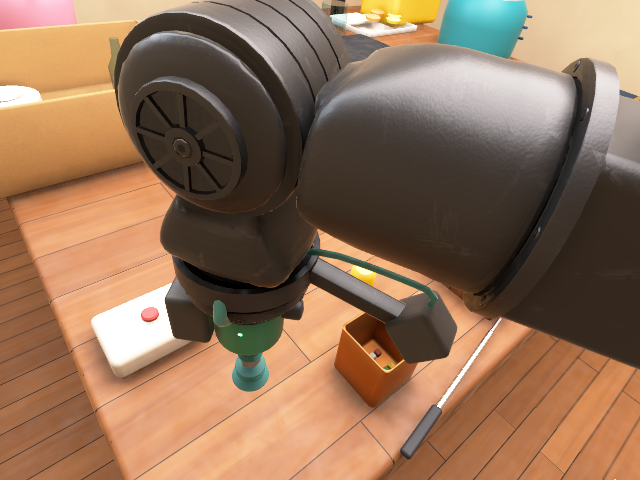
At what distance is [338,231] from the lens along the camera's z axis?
0.409 ft

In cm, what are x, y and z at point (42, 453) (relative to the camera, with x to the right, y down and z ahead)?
(-74.2, 57.1, 107.4)

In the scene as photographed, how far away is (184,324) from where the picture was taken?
21.6 cm

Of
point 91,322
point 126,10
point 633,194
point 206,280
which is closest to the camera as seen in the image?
point 633,194

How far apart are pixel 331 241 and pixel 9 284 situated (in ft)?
4.498

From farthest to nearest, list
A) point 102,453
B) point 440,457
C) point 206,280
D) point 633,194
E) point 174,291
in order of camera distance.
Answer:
point 440,457 > point 102,453 > point 174,291 > point 206,280 > point 633,194

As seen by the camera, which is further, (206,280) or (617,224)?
(206,280)

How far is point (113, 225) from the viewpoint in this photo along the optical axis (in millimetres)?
713

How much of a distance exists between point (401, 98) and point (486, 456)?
136.4 cm

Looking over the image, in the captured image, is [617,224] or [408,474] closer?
[617,224]

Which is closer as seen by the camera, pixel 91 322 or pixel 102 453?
pixel 91 322

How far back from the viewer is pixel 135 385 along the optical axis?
504 millimetres

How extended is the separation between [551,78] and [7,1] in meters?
1.412

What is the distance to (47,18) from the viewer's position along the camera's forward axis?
3.643 feet

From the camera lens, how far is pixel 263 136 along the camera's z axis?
114 mm

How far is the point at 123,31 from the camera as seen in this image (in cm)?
105.5

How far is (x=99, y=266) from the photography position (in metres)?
0.640

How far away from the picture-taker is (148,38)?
4.36 inches

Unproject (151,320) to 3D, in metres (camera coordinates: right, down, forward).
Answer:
(-0.219, 0.105, 0.522)

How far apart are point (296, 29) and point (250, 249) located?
75mm

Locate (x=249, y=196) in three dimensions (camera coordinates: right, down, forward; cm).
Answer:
(-2.3, -1.4, 12.9)

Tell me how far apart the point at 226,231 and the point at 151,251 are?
585 millimetres

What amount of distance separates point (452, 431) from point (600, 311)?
1.299 meters
